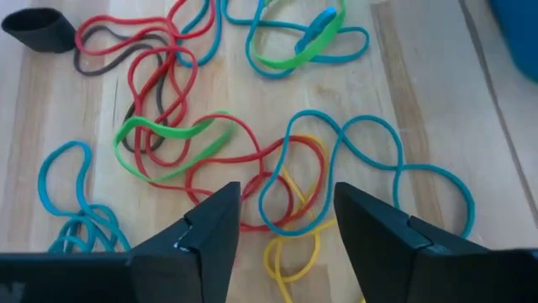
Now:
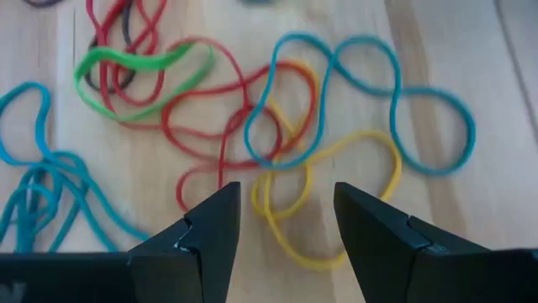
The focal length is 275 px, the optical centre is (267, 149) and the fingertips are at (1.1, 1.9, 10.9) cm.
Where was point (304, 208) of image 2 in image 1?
[310, 273]
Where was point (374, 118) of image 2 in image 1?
[378, 191]
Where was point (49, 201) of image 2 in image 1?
[83, 251]
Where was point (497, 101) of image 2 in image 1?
[495, 181]
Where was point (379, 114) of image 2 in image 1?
[383, 188]
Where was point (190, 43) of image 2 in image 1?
[214, 117]
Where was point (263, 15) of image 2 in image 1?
[279, 92]
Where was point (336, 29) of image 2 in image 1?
[344, 108]
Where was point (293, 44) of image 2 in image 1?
[306, 120]
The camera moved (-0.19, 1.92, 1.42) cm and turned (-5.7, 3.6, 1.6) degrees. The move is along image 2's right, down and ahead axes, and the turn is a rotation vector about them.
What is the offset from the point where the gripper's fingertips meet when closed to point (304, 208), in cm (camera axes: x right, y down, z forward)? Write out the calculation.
Same point in image 1: (310, 273)
Lens distortion: small
With the camera's turn undone = (310, 273) rotated by (5.7, -3.6, -1.6) degrees = (294, 240)
Parallax in y = 240 - 208 = 32 px
Pixels from centre = 240 - 149 = 91 px
Depth = (focal length × move down - pixels from centre × move ahead) / parallax = (275 × 1.92 - 91 × 1.42) / 32 = (528 - 129.22) / 32 = 398.78 / 32 = 12.5 cm
Right of the camera = (x - centre x) × depth / focal length = (304 - 267) × 12.5 / 275 = 1.7 cm
Down from the camera = (y - centre y) × depth / focal length = (208 - 149) × 12.5 / 275 = 2.7 cm
Offset = (right, down, depth) - fingertips = (1.7, 2.7, 12.5) - (1.1, 1.9, 10.9) = (0.6, 0.8, 1.6) cm
Between the fingers? maybe
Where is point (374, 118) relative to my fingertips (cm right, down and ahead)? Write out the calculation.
Same point in image 1: (378, 191)
Lens distortion: small
With the camera's turn undone = (378, 191) rotated by (5.7, -3.6, -1.6) degrees = (358, 160)
Parallax in y = 160 - 118 = 42 px
Pixels from centre = 160 - 149 = 11 px
Depth = (focal length × move down - pixels from centre × move ahead) / parallax = (275 × 1.92 - 11 × 1.42) / 42 = (528 - 15.62) / 42 = 512.38 / 42 = 12.2 cm
Right of the camera = (x - centre x) × depth / focal length = (374 - 267) × 12.2 / 275 = 4.7 cm
Down from the camera = (y - centre y) × depth / focal length = (118 - 149) × 12.2 / 275 = -1.4 cm
Offset = (right, down, depth) - fingertips = (4.7, -1.4, 12.2) - (1.1, 1.9, 10.9) = (3.6, -3.3, 1.3) cm
Between the fingers? no
